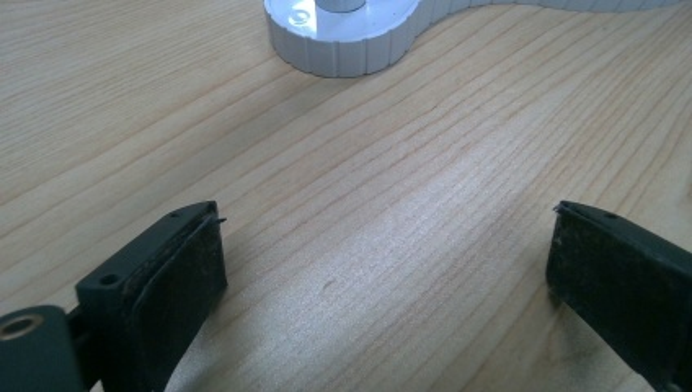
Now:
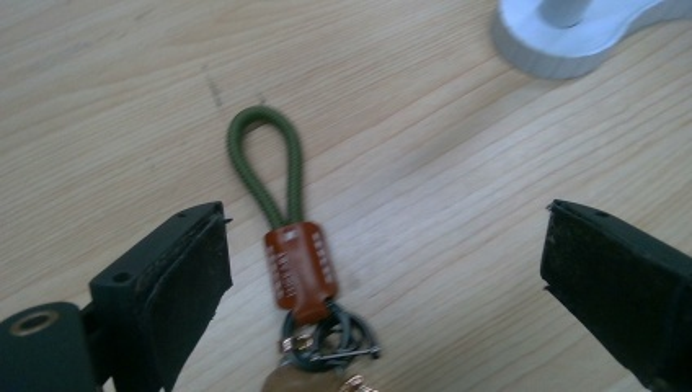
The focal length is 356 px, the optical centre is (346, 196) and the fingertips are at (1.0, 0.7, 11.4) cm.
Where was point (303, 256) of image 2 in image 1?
out of view
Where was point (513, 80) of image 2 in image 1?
[292, 84]
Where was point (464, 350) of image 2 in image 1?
out of view
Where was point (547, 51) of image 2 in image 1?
[319, 37]
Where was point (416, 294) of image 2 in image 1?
out of view
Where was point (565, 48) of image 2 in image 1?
[344, 33]
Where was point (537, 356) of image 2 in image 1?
out of view
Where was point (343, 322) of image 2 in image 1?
out of view
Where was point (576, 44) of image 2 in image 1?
[359, 29]
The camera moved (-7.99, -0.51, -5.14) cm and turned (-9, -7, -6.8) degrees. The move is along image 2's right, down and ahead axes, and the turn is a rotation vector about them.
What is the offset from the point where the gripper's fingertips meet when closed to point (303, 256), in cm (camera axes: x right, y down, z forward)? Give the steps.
Same point in image 1: out of view, so can't triangulate
Depth ≈ 14.2 cm
Right of the camera = (x - centre x) · depth / focal length = (303 - 346) · 14.2 / 356 = -1.7 cm
Down from the camera = (y - centre y) · depth / focal length = (256 - 196) · 14.2 / 356 = 2.4 cm
From the fingertips = (right, down, depth) - fingertips = (-1.7, 2.4, 14.2) - (1.0, 0.7, 11.4) = (-2.7, 1.7, 2.8) cm
Between the fingers? no
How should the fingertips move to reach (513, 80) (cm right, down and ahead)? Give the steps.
Same point in image 1: (292, 84)
Lens distortion: small
With the camera's turn undone = (292, 84) rotated by (9, 7, 6.8) degrees = (352, 17)
Parallax in x = 352 - 513 = -161 px
Pixels from centre = 352 - 346 = 6 px
Depth = (focal length · move right - pixels from centre · move ahead) / parallax = (356 · (-7.99) - 6 · (-5.14)) / (-161) = (-2844.44 - (-30.84)) / (-161) = -2813.6 / (-161) = 17.5 cm
Right of the camera = (x - centre x) · depth / focal length = (513 - 346) · 17.5 / 356 = 8.2 cm
Down from the camera = (y - centre y) · depth / focal length = (80 - 196) · 17.5 / 356 = -5.7 cm
From the fingertips = (right, down, depth) - fingertips = (8.2, -5.7, 17.5) - (1.0, 0.7, 11.4) = (7.2, -6.4, 6.1) cm
Between the fingers? no
